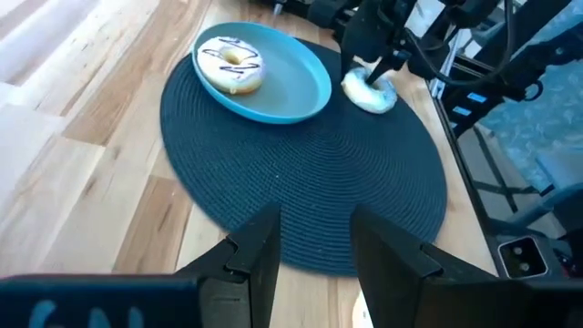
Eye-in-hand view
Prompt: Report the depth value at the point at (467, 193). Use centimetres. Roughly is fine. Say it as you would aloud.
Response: Forty-two centimetres

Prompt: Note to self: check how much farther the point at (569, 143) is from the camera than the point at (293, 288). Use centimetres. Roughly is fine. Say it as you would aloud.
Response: One hundred sixty-eight centimetres

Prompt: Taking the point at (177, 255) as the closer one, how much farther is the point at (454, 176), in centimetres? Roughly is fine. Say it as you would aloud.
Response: Nineteen centimetres

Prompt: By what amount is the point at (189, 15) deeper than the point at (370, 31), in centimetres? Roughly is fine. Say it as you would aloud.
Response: Ten centimetres

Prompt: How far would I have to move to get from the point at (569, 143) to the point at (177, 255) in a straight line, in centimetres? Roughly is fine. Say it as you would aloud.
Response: Two hundred fifty-eight centimetres

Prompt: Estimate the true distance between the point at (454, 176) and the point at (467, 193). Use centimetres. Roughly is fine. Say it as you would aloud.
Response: Three centimetres

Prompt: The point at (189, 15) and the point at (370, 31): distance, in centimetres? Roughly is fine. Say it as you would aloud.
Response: Twenty-seven centimetres

